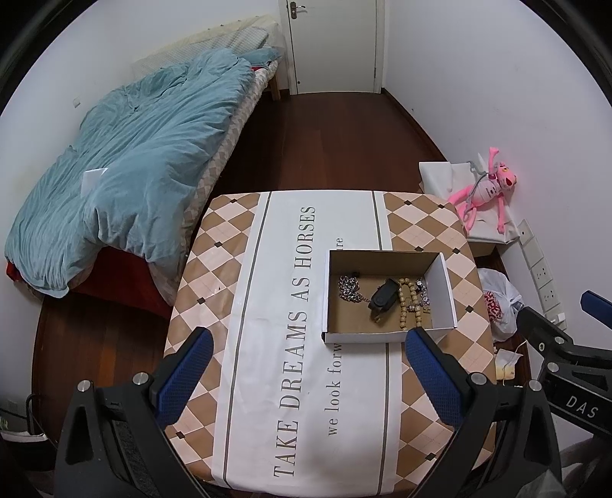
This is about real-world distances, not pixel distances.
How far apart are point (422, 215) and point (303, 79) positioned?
7.092ft

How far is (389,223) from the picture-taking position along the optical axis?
43.6 cm

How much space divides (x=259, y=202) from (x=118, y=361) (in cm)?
95.2

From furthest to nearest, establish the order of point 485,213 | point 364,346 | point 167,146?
point 485,213
point 167,146
point 364,346

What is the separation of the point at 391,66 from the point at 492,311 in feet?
7.02

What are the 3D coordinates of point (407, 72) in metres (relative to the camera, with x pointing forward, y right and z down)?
(1.253, 0.772, -1.450)

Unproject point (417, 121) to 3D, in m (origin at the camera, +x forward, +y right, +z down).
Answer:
(1.384, 0.810, -1.027)

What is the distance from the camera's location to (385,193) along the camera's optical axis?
1.574 feet

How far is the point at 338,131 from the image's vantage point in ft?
4.81

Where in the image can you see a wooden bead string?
[405,302]

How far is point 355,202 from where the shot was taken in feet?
1.54

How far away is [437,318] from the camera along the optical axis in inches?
12.20

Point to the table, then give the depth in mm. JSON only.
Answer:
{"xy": [306, 383], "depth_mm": 300}

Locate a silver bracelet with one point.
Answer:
(423, 293)

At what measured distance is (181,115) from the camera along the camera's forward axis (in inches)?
22.73

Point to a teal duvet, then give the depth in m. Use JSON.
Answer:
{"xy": [134, 172], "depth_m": 0.372}

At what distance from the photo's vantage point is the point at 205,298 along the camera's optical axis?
379 millimetres

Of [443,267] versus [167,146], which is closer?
[443,267]

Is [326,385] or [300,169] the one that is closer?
[326,385]

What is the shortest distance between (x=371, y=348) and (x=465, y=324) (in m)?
0.17

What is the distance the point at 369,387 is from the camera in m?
0.29

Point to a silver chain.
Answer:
[348, 287]

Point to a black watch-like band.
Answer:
(383,301)
